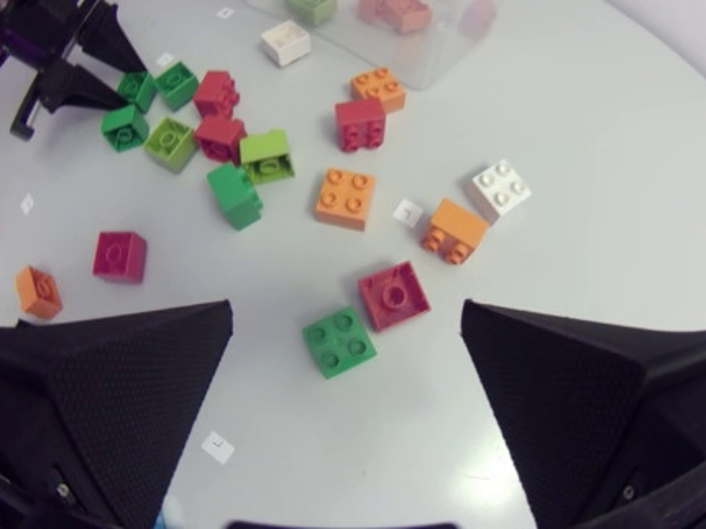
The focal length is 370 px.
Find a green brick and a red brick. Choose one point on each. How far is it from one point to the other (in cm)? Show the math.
Green brick: pixel (337, 342), depth ≈ 19.5 cm
Red brick: pixel (394, 294), depth ≈ 21.1 cm
Gap across the image ≈ 4.0 cm
Depth gap = 21.1 - 19.5 = 1.6 cm
Total distance = √(gap across the image² + depth gap²) = √(4.0² + 1.6²) = 4.3 cm
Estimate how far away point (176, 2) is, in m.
0.364
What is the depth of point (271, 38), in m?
0.295
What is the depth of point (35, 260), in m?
0.235
